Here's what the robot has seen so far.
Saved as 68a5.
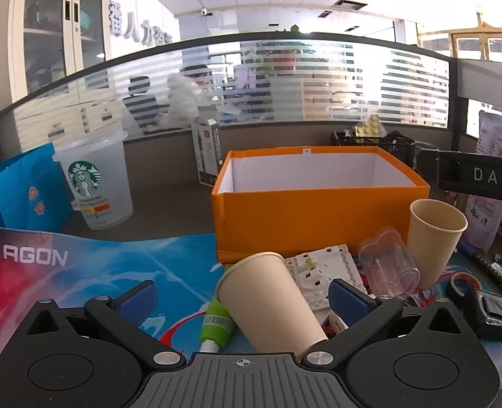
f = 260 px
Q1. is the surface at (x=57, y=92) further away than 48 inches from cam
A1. Nope

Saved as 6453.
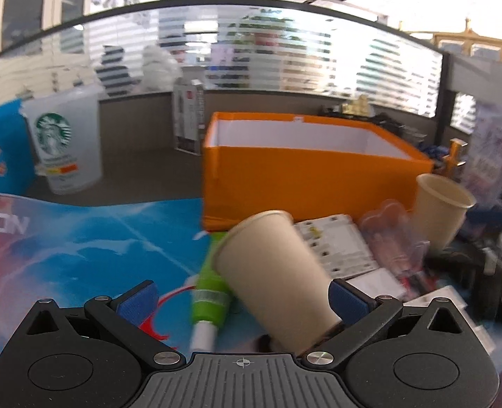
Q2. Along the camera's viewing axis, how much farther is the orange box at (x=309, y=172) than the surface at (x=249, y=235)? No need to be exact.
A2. 4 inches

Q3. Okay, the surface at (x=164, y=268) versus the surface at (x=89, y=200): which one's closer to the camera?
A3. The surface at (x=164, y=268)

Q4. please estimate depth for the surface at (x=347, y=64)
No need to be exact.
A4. 20 inches

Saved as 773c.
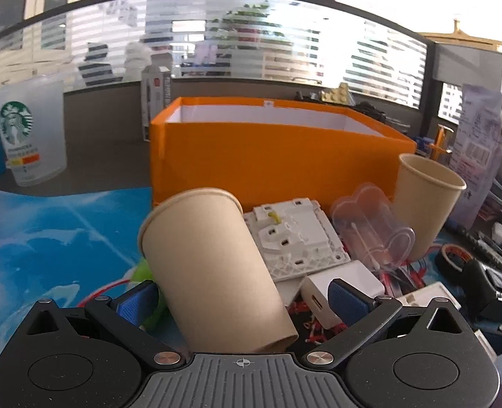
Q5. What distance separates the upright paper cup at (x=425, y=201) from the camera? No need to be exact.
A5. 8 inches

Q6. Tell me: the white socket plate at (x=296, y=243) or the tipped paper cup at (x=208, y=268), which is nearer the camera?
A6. The tipped paper cup

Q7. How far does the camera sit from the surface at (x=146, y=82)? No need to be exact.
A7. 17 inches

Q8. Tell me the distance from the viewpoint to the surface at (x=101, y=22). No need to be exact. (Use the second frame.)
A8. 16 inches

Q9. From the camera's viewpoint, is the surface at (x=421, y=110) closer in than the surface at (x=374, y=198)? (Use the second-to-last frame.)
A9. Nope

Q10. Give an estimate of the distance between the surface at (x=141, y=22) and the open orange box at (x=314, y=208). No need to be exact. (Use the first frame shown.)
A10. 131 inches

